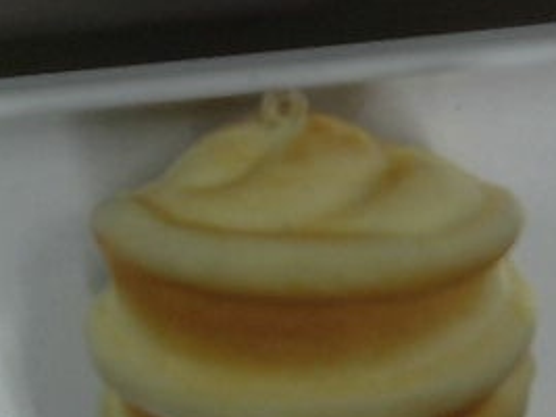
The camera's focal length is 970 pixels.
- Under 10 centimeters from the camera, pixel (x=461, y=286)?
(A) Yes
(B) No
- B
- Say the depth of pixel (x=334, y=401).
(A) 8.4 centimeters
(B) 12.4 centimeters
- B
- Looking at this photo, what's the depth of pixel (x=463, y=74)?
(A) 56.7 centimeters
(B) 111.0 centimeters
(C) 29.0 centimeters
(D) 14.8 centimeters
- D
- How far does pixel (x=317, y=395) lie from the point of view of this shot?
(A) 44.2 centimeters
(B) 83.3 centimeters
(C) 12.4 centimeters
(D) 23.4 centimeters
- C
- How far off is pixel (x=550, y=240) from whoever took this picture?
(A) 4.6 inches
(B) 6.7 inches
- B
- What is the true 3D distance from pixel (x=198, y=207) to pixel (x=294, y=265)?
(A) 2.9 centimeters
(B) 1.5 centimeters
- B
